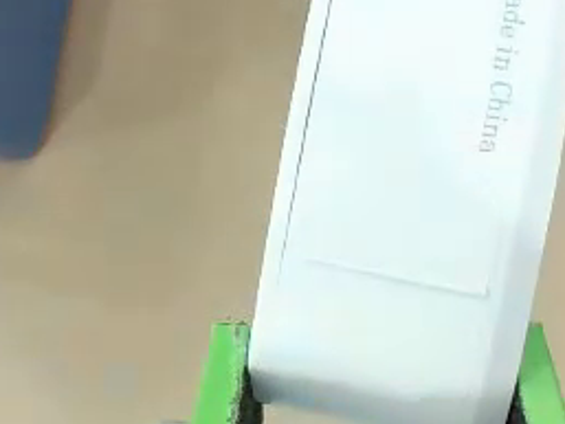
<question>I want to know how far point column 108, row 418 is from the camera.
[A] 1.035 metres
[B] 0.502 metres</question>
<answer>B</answer>
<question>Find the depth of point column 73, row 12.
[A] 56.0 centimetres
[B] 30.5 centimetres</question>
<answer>A</answer>
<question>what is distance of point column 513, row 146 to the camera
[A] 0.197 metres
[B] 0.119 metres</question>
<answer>B</answer>
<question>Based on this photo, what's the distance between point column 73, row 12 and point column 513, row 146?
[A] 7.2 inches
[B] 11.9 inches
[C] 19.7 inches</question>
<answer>C</answer>
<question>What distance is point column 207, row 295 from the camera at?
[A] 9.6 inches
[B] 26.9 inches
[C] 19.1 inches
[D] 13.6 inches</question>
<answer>C</answer>
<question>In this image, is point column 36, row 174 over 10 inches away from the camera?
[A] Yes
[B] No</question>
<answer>A</answer>
